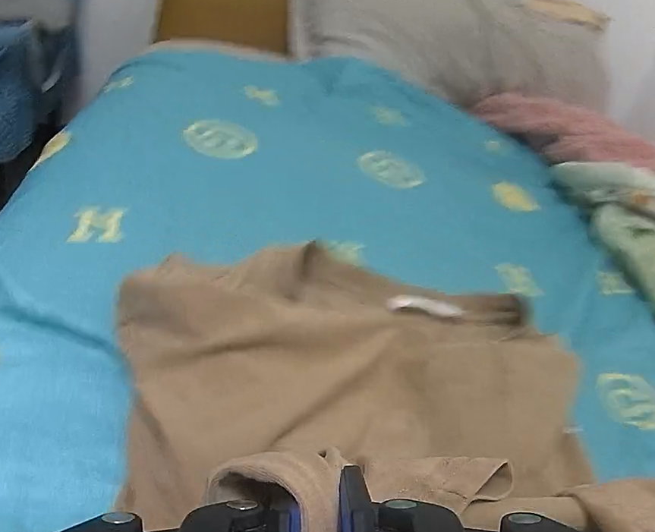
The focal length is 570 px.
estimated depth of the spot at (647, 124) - 119 centimeters.
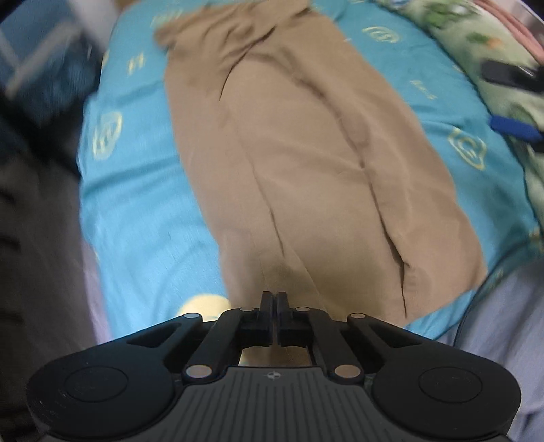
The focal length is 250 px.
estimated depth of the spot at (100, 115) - 33 centimeters.
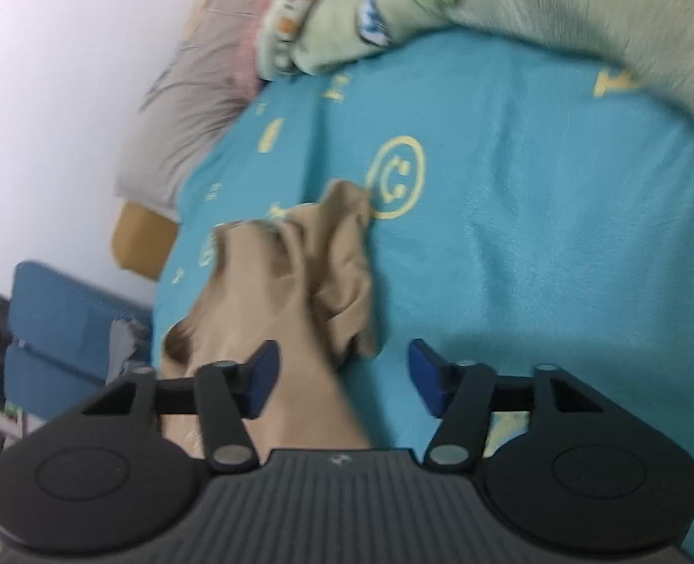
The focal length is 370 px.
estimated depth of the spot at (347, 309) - 22 centimeters.
